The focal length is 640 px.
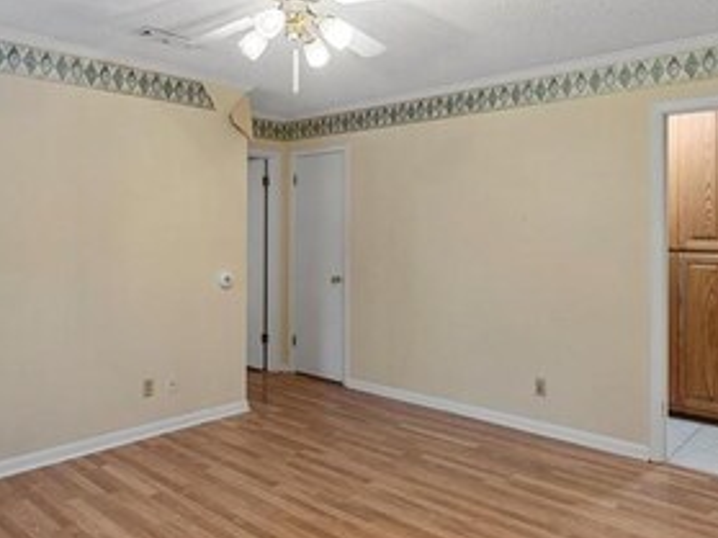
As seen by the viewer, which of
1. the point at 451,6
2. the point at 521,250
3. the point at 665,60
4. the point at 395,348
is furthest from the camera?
the point at 395,348

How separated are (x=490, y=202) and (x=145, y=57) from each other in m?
2.42

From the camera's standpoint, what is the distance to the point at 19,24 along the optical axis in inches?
125

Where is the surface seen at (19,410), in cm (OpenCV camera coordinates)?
(-185, 76, 343)

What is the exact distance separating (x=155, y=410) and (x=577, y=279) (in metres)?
2.77

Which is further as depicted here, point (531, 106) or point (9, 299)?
point (531, 106)

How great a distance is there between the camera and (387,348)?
201 inches

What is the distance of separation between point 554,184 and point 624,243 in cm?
56

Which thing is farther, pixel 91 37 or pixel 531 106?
pixel 531 106

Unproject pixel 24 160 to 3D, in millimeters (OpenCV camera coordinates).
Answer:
(-1832, -595, 3374)

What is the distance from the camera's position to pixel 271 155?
573cm

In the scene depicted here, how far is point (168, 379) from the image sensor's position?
4162 millimetres

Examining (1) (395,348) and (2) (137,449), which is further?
(1) (395,348)

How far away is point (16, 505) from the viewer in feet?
9.92

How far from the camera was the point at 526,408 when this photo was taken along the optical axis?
434 centimetres

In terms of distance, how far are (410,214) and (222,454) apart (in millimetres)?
2204

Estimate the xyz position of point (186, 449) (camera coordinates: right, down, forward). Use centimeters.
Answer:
(-105, 106, 385)

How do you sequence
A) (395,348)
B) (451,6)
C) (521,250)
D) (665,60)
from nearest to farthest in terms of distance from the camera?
(451,6) < (665,60) < (521,250) < (395,348)

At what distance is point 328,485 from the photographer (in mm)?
3366

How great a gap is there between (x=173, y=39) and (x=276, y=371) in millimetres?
3340

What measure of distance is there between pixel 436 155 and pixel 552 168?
90cm

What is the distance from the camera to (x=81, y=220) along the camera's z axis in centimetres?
363

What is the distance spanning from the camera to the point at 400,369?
5.04 meters
